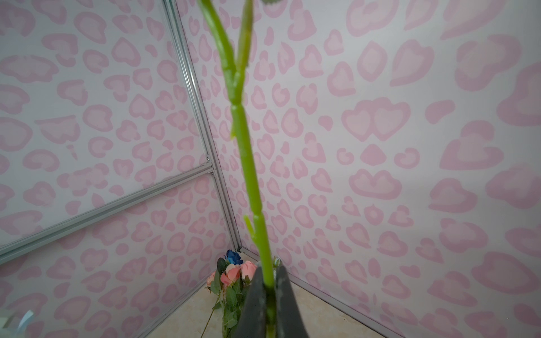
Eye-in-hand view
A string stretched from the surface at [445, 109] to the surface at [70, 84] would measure 841 millimetres.
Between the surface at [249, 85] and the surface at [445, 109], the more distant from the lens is the surface at [249, 85].
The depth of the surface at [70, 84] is 502 millimetres.
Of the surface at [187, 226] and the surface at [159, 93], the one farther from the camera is the surface at [187, 226].
